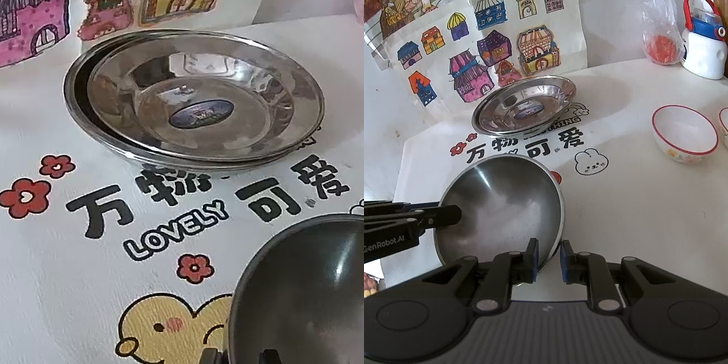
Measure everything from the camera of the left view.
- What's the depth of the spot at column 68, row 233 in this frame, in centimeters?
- Roughly 24.4 cm from the viewpoint.
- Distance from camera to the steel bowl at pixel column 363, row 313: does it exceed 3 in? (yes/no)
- Yes
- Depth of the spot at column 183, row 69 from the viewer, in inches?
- It's roughly 13.7 in from the lens.
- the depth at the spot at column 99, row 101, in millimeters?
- Approximately 291 mm.
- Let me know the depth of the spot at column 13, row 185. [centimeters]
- Looks like 26.4 cm.
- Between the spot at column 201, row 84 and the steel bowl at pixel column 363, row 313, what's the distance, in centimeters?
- About 21.3 cm, straight-line.
